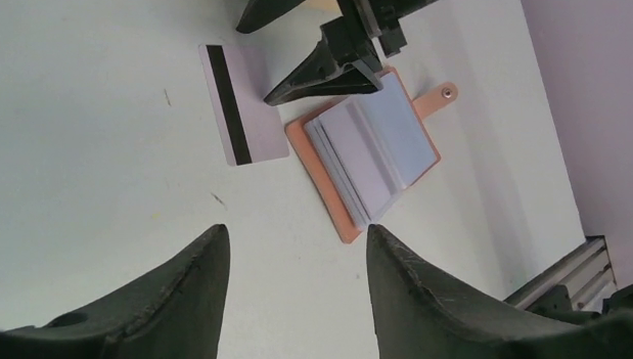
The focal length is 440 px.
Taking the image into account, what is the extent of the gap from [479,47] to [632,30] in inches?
10.79

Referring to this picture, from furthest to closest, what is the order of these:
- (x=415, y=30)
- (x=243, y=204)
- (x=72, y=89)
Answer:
(x=415, y=30)
(x=243, y=204)
(x=72, y=89)

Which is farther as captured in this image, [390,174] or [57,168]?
[390,174]

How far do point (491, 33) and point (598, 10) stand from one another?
0.709 feet

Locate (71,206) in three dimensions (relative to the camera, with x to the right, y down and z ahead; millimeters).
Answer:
(-127, 14, 222)

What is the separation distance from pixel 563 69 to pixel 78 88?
74.0cm

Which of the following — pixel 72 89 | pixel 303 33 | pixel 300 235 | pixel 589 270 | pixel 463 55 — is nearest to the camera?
pixel 72 89

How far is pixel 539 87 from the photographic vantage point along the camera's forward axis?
2.245 feet

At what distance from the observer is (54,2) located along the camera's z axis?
23.7 cm

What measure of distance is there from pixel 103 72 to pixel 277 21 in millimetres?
148

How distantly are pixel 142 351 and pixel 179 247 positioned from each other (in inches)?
7.82

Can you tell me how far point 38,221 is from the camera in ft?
0.69

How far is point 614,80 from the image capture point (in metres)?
0.68

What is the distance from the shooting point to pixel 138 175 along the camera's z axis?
249mm

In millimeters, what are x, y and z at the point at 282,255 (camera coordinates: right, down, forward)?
(-24, 53, 304)

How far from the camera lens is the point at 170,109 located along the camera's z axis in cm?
27.0

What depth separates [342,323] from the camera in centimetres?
32.8

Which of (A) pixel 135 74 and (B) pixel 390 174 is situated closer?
(A) pixel 135 74

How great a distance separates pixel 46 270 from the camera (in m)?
0.21

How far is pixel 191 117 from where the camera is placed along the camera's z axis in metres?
0.28

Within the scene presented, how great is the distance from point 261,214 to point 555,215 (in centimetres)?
50.3

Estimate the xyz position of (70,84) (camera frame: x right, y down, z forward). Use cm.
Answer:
(-13.5, -5.2, 23.4)

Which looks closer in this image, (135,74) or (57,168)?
(57,168)
